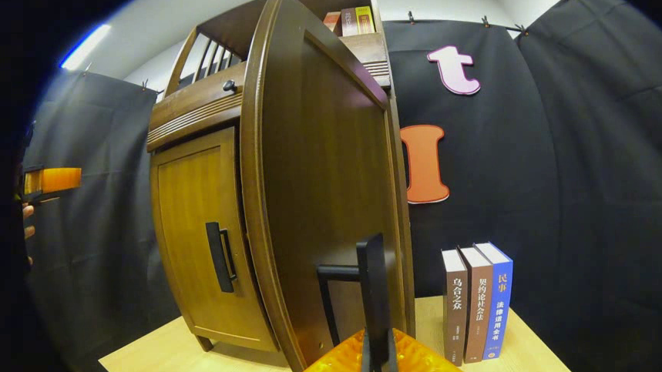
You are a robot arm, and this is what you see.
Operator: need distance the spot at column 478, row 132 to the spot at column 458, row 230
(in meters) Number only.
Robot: 0.245
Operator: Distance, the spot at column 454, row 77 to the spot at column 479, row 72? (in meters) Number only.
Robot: 0.077
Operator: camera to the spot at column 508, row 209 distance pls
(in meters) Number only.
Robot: 0.420
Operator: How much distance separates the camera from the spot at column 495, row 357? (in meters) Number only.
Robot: 0.131
